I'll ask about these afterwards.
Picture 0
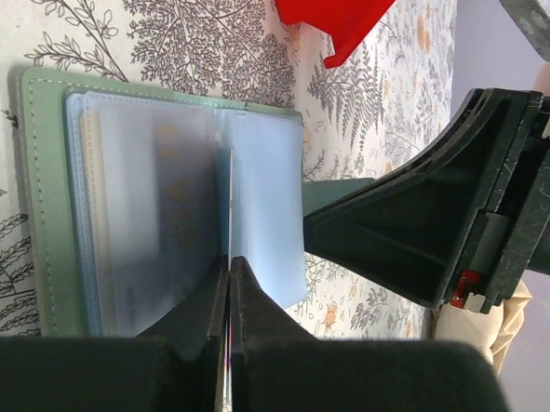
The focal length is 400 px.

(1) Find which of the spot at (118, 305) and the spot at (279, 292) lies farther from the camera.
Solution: The spot at (279, 292).
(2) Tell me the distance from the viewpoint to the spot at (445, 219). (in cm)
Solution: Around 19.1 centimetres.
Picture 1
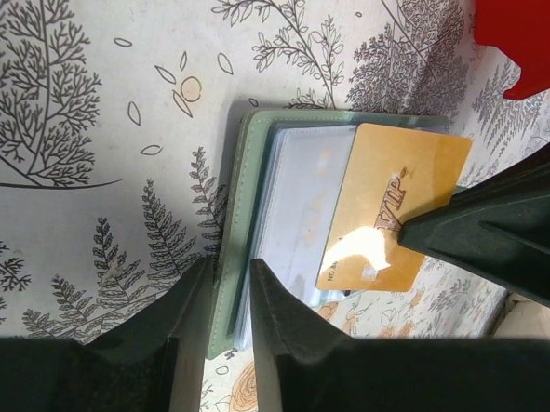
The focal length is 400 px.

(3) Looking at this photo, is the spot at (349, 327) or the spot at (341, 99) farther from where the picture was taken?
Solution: The spot at (349, 327).
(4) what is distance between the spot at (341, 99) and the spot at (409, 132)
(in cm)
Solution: Around 3.4 centimetres.
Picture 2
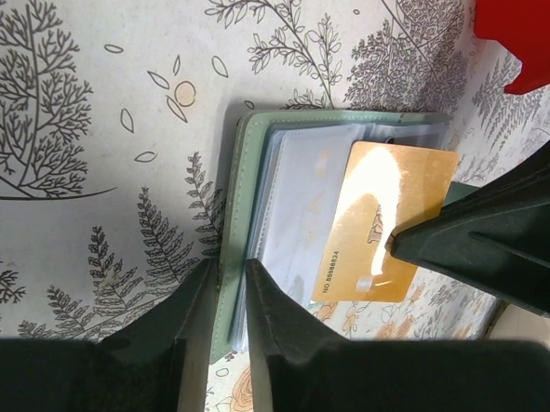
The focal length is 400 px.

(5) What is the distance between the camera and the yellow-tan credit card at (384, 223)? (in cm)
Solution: Around 19.8 centimetres.
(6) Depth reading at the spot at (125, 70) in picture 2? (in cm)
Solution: Around 9.9 centimetres.
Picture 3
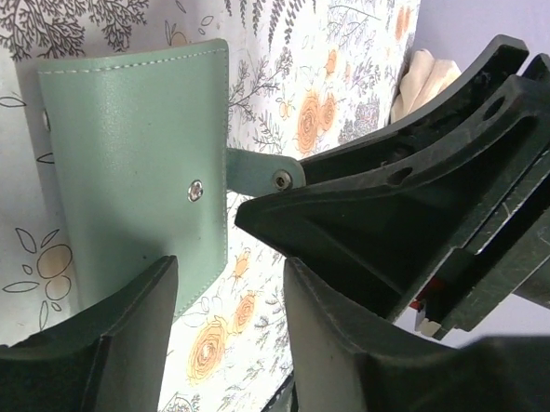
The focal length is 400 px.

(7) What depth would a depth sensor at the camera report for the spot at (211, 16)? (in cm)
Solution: Around 17.2 centimetres.
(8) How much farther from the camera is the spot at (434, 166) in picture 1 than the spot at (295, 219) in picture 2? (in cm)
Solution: 2.8 centimetres.
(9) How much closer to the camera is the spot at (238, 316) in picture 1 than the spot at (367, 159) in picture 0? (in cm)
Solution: 18.8 centimetres.
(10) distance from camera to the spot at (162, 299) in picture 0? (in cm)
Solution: Around 13.8 centimetres.
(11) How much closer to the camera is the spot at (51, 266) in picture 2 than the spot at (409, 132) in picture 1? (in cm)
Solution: 7.5 centimetres.
